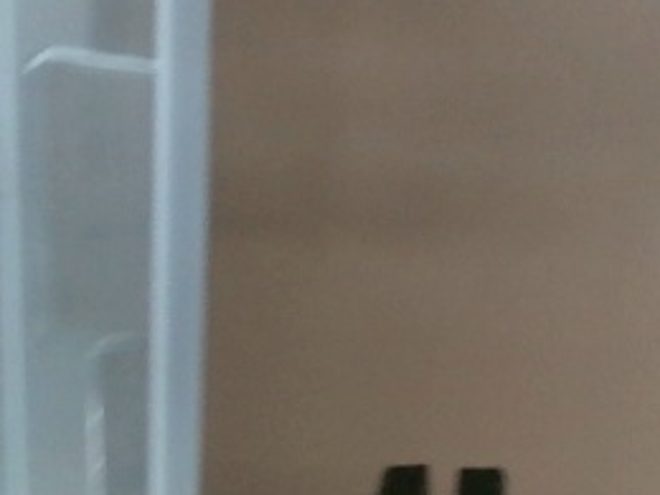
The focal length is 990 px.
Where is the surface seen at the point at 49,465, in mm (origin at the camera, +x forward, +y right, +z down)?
(357, -91, 72)

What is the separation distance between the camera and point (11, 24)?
0.323m

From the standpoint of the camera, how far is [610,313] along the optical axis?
45.7 cm

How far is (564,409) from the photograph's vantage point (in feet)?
1.571

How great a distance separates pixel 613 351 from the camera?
0.463 metres

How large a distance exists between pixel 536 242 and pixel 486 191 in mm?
34

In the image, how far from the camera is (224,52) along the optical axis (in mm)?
456

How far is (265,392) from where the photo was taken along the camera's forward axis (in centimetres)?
51.0

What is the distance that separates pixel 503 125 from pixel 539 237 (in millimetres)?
56

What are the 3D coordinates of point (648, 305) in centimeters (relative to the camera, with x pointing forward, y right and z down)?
(45.2, 15.1, 2.8)

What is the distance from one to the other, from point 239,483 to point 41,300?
0.221m

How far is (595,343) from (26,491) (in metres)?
0.251

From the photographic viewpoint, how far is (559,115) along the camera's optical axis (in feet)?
1.413

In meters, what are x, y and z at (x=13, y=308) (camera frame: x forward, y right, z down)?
(0.347, -0.101, 0.019)

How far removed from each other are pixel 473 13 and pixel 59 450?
0.779ft

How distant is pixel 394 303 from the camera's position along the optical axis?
1.571ft

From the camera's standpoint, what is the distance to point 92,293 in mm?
334

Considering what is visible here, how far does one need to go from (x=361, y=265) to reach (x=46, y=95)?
193 mm
